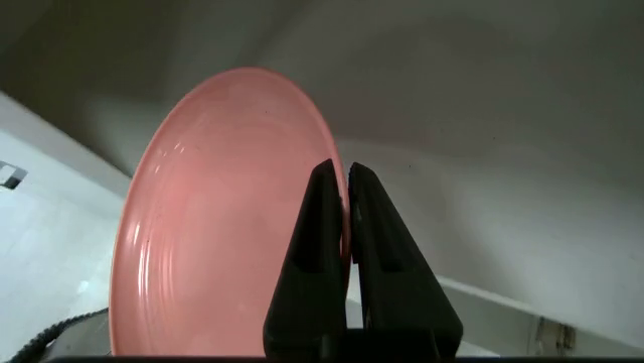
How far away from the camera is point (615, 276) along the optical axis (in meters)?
0.17

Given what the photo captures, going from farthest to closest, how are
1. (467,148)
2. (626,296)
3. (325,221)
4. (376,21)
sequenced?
(376,21) → (467,148) → (626,296) → (325,221)

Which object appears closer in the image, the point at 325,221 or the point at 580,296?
the point at 325,221

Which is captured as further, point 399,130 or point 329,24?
point 329,24

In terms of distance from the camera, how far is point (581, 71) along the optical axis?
0.23 meters

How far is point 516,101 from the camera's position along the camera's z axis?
0.23 m

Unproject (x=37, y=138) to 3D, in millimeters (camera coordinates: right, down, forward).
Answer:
(-175, -28, 203)

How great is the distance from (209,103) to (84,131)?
291 mm

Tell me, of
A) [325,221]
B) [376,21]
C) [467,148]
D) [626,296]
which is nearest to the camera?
[325,221]

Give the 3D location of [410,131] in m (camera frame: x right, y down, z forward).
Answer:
(0.066, -0.038, 0.240)

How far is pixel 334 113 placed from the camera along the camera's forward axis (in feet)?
0.88

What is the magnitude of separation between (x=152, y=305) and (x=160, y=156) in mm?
81

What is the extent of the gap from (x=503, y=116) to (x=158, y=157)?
224 millimetres

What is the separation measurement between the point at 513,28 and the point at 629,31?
0.07 meters

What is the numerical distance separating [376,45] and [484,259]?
0.644ft

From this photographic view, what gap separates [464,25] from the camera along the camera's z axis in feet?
0.89

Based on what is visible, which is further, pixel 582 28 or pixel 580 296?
pixel 582 28

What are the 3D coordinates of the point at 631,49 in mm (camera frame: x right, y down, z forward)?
(213, -92, 223)

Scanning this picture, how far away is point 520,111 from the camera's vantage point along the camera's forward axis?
223 millimetres

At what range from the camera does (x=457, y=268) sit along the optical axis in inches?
7.60

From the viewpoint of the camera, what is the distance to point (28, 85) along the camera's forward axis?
43.8 centimetres

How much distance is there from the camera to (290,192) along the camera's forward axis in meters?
0.14
